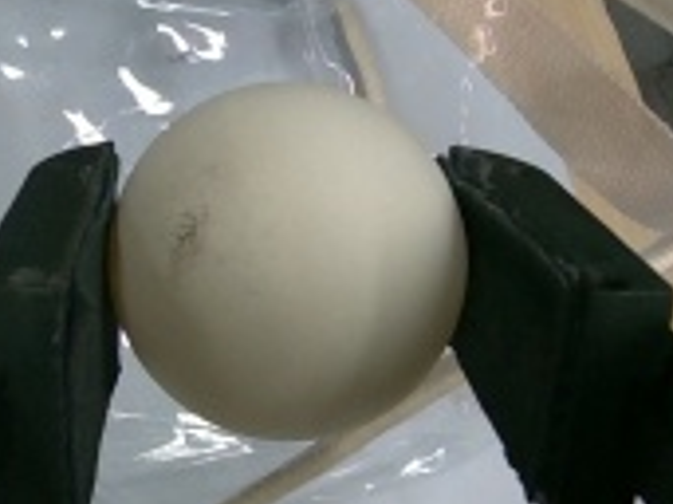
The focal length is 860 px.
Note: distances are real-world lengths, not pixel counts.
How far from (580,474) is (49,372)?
4.5 centimetres

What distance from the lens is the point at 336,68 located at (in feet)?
1.272

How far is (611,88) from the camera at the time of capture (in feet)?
0.755

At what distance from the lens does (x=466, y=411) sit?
36.1 cm

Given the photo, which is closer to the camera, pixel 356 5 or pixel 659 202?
pixel 659 202

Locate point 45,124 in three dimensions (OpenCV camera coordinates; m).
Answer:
(-0.113, -0.049, 0.317)

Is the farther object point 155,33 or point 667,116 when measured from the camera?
point 667,116

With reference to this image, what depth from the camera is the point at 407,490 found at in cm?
33.9

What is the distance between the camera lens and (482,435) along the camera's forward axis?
361 mm

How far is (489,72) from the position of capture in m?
0.252

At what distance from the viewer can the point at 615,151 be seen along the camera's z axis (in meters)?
0.231

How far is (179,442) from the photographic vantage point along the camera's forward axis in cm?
30.5

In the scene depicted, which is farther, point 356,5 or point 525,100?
point 356,5

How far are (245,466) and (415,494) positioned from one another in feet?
0.224

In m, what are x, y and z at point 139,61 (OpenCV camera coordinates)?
(-0.082, -0.079, 0.344)

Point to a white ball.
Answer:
(285,257)

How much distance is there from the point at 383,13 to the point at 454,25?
16.1 cm

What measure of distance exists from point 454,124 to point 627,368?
342 mm
